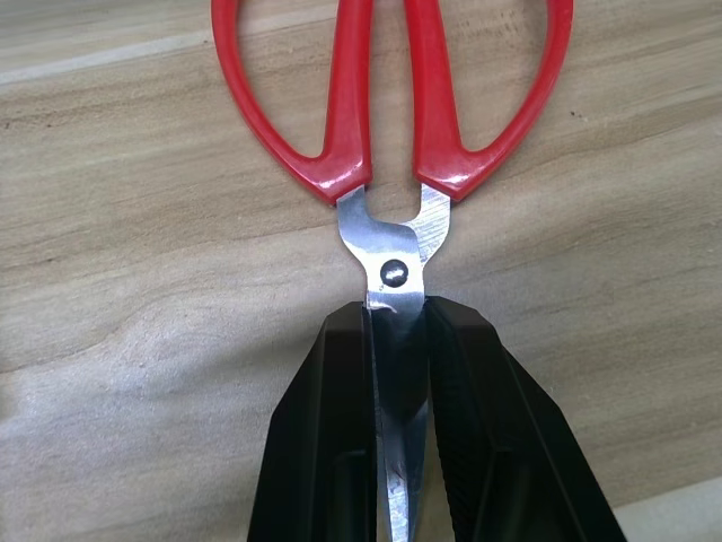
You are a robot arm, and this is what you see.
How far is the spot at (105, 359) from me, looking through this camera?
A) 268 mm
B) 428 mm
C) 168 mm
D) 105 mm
D) 105 mm
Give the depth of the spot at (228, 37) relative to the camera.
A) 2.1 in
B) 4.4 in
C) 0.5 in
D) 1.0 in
B) 4.4 in
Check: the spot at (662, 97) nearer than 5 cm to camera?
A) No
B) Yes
A) No
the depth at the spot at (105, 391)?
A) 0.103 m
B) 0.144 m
A) 0.103 m
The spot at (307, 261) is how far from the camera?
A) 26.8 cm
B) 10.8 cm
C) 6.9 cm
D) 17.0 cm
B) 10.8 cm
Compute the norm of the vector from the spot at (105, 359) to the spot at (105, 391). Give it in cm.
0.7 cm
